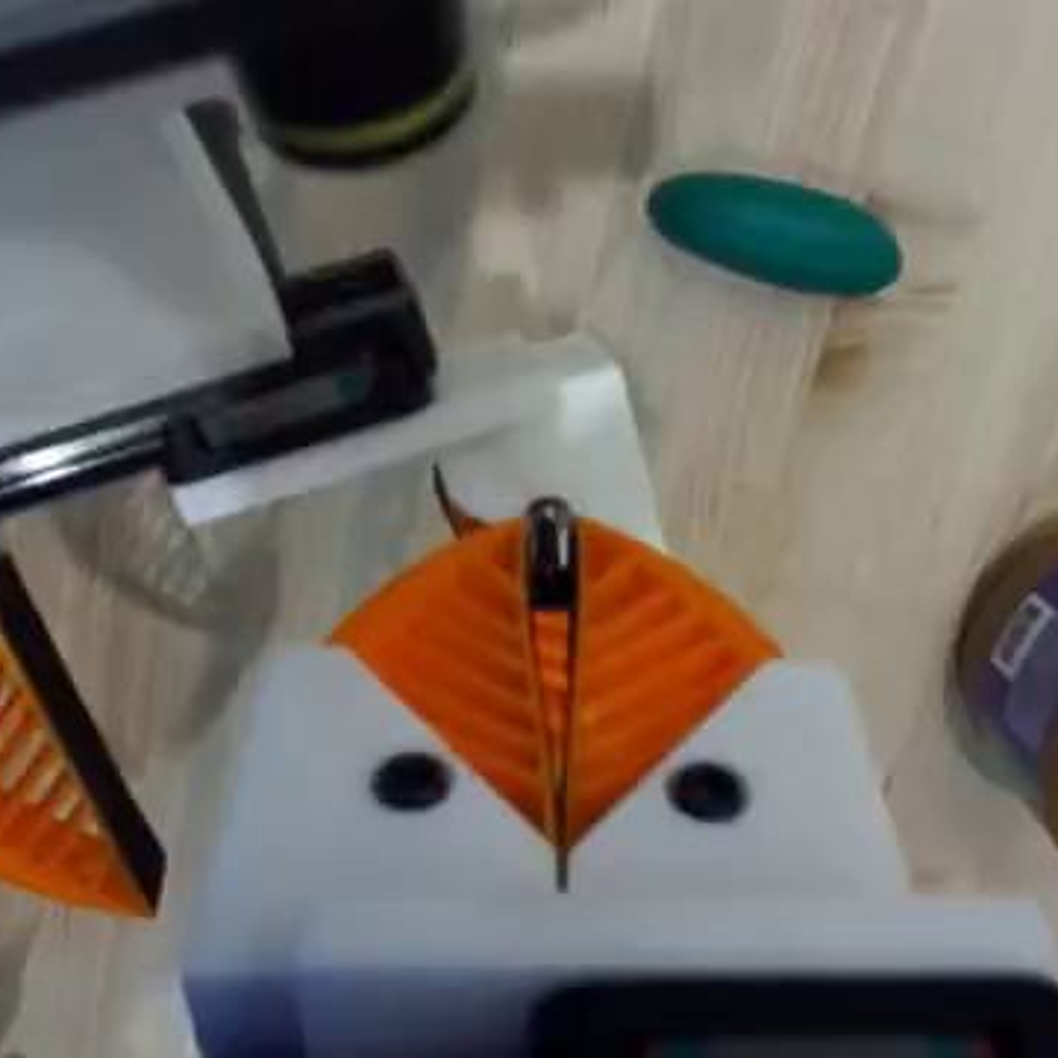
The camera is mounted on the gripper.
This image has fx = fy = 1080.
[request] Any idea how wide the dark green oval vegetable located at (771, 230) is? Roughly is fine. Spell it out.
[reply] three centimetres
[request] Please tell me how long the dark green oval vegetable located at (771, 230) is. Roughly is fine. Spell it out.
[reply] nine centimetres
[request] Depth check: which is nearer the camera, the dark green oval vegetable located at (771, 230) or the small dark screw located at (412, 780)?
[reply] the small dark screw
